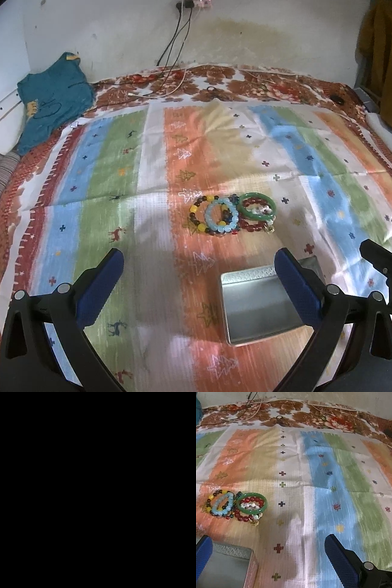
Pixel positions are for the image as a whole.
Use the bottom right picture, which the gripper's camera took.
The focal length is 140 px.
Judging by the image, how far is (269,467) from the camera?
16.59 inches

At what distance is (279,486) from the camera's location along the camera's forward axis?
365mm

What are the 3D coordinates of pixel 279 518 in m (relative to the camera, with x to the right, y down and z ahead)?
(-0.032, 0.063, 0.304)

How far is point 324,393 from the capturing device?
2.627 feet

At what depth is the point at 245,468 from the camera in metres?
0.413

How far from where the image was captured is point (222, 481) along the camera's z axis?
370mm

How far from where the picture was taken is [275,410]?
782 mm

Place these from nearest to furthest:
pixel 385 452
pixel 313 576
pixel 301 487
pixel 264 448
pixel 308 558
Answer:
pixel 313 576 < pixel 308 558 < pixel 301 487 < pixel 264 448 < pixel 385 452

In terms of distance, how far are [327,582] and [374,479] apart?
0.383 metres

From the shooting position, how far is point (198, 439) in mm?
551

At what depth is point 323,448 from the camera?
53.7cm

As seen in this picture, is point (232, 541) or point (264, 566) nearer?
point (264, 566)

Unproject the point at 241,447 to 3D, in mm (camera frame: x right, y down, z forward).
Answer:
(-193, -164, 498)

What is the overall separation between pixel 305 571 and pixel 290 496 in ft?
0.599

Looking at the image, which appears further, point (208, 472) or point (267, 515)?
point (208, 472)

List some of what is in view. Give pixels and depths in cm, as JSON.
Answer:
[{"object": "metal tin", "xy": [225, 576], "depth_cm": 20.0}]

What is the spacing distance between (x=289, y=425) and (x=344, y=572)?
0.718m

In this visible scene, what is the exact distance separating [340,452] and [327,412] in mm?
420
